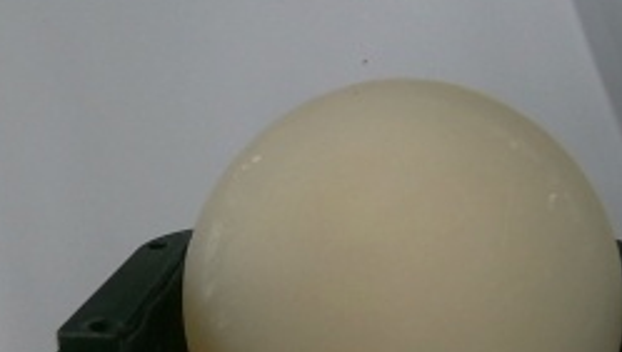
Prompt: Looking at this photo, what's the depth of point 181,168?
Response: The camera is 15.9 cm from point 181,168.

Prompt: Tell which is farther away: point 196,11 or point 323,195.
Response: Point 196,11, it's more distant.

Prompt: What is the distance between the camera and point 363,305?
Response: It's 7.0 cm away.

Prompt: Which is farther away in this picture, point 515,328 or point 263,23?
Response: Farther: point 263,23

Prompt: Give me the depth of point 266,240.
Response: Close to 7.4 cm.

